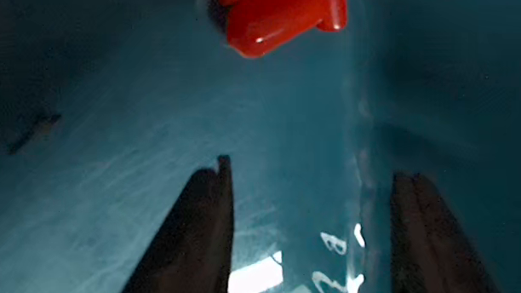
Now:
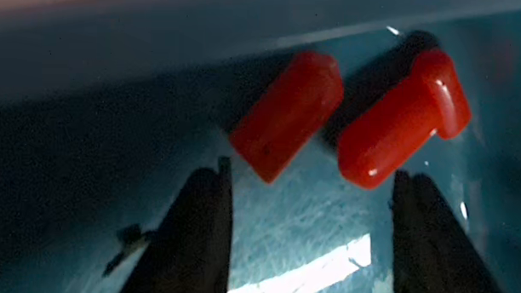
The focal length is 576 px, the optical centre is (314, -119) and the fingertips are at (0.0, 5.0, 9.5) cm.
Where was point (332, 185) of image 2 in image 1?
[231, 80]
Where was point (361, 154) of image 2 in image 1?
[248, 24]
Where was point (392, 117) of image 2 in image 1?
[281, 0]
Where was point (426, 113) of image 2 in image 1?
out of view
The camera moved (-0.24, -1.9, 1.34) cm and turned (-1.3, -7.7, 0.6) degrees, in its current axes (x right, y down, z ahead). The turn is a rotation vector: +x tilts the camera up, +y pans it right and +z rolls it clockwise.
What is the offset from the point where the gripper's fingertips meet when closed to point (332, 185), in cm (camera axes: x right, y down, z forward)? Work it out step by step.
In image 1: (231, 80)
Lens distortion: small
Corrected for the turn = (231, 80) rotated by (1.3, 7.7, -0.6) degrees = (311, 64)
Disparity in y = 64 - 185 = -121 px
Pixels from centre = 64 - (-119) = 183 px
Depth = (focal length * move down - pixels from centre * move ahead) / disparity = (576 * (-1.9) - 183 * 1.34) / (-121) = (-1094.4 - 245.22) / (-121) = -1339.62 / (-121) = 11.1 cm
Right of the camera: about 0.4 cm
Down from the camera: about 5.5 cm
From the fingertips = (right, down, depth) - fingertips = (0.4, 5.5, 11.1) - (0.0, 5.0, 9.5) = (0.4, 0.5, 1.6) cm
Would closing now pinch that exact spot? maybe
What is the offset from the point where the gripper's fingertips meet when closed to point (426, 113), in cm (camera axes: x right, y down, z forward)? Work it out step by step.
In image 1: out of view, so can't triangulate
Depth: about 11.2 cm
Right of the camera: about 2.2 cm
Down from the camera: about 4.3 cm
From the fingertips = (right, down, depth) - fingertips = (2.2, 4.3, 11.2) - (0.0, 5.0, 9.5) = (2.2, -0.7, 1.7) cm
Would closing now pinch that exact spot? no
